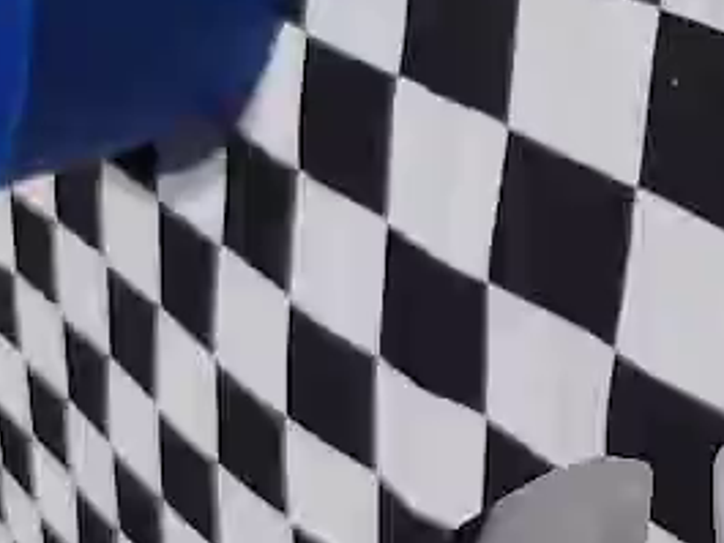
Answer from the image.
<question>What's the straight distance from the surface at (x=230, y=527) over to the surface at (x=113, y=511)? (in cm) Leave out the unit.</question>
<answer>5.0</answer>
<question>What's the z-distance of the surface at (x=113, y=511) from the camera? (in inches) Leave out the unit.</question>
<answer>11.6</answer>
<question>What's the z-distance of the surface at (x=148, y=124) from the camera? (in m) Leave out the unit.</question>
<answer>0.206</answer>
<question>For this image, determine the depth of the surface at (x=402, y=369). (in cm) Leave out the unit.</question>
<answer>20.1</answer>
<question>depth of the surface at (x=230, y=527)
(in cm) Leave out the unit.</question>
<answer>25.4</answer>
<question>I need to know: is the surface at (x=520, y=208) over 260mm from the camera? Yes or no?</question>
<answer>no</answer>
